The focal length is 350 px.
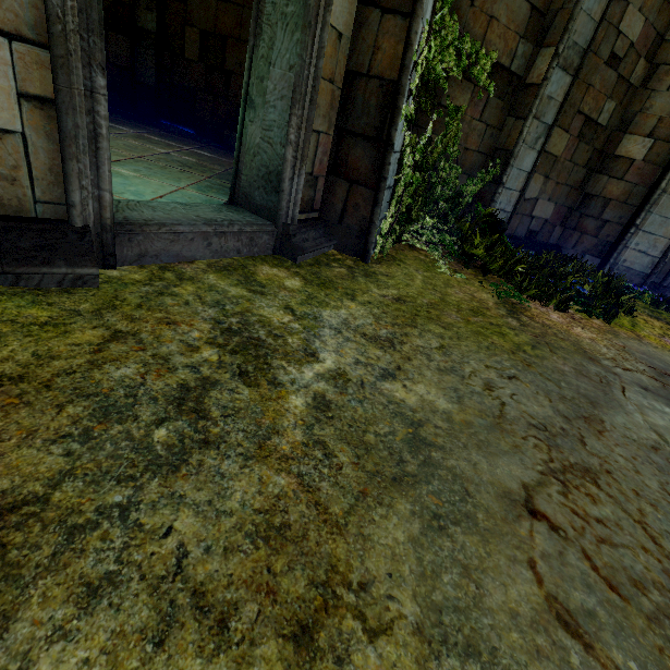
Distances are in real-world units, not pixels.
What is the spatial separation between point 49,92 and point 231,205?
1940 millimetres

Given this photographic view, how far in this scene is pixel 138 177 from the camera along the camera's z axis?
4741 mm

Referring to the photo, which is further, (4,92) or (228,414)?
(4,92)

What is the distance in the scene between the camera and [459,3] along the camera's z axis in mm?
5041

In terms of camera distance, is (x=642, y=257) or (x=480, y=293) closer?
(x=480, y=293)

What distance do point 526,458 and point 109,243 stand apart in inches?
123

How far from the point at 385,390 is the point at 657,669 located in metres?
1.53

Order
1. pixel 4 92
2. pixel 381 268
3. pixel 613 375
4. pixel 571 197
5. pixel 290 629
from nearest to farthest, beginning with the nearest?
pixel 290 629, pixel 4 92, pixel 613 375, pixel 381 268, pixel 571 197

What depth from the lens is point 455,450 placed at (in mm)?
1908

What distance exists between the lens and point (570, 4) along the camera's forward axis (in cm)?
544

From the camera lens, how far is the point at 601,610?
1341 mm

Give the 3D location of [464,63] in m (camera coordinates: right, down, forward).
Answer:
(2.03, -4.25, 5.41)

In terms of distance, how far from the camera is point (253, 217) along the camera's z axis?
3756 millimetres

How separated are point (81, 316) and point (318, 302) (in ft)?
5.79

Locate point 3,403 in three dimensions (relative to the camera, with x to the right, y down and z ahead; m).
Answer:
(-1.35, 0.28, 1.43)

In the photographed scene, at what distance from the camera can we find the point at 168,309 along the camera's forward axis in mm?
2436

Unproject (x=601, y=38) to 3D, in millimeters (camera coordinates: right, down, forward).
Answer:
(5016, -5574, 6477)

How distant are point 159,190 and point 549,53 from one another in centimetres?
658

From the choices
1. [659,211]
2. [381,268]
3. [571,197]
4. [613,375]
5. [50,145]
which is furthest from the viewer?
[571,197]

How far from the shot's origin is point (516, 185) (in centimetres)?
670

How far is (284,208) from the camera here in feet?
12.2

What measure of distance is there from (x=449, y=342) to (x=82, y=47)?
10.4 ft

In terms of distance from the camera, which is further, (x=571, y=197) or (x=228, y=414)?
(x=571, y=197)
